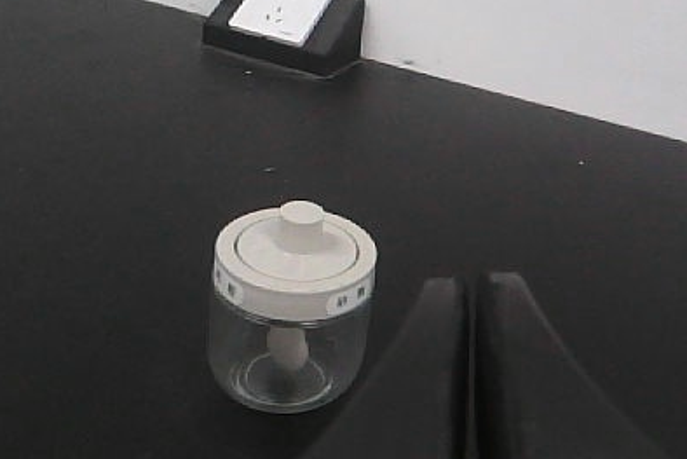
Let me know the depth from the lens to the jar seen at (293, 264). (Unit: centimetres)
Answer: around 42.3 centimetres
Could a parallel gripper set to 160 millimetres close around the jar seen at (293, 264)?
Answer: yep
